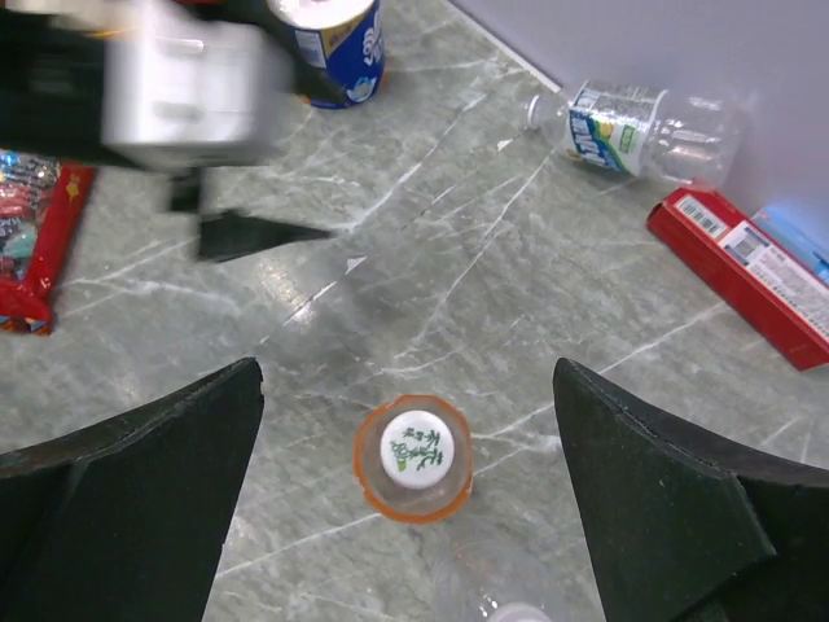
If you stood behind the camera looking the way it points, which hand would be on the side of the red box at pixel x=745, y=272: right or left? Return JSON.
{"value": "right"}
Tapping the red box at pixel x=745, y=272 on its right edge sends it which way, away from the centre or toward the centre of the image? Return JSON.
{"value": "toward the centre"}
